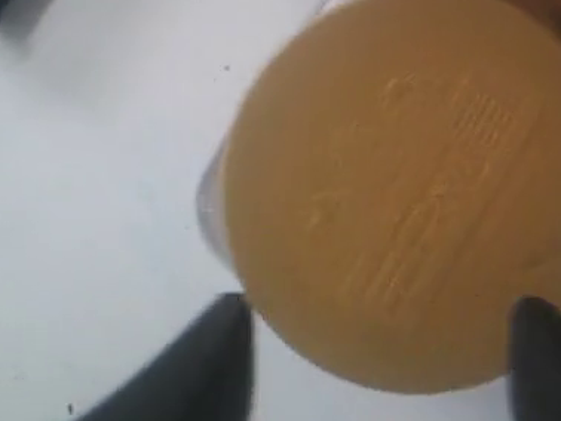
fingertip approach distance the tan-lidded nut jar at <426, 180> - 1.5 in
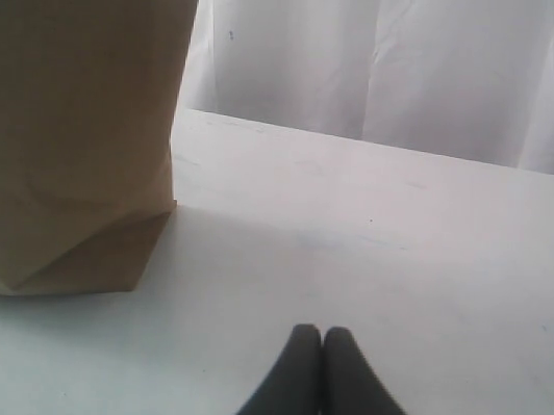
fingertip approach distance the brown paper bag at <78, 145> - 8.4 in
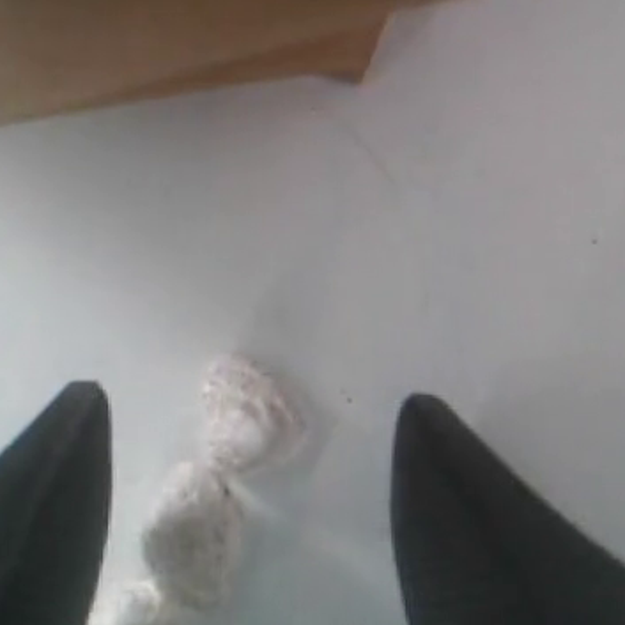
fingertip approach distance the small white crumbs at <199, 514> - 0.5 in
